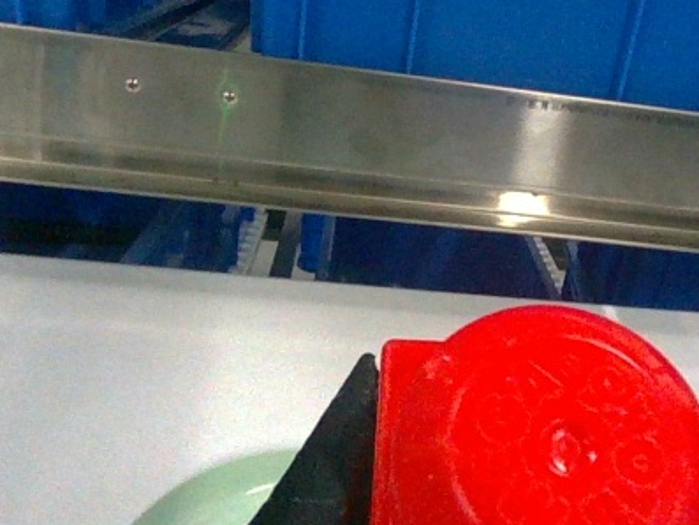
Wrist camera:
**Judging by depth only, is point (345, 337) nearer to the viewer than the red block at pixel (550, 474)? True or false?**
false

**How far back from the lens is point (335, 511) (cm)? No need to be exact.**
7

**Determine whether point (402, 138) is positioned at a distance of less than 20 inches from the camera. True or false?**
true

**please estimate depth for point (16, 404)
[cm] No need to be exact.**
43

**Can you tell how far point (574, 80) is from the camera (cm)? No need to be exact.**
42

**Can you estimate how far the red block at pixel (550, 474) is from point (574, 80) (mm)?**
399

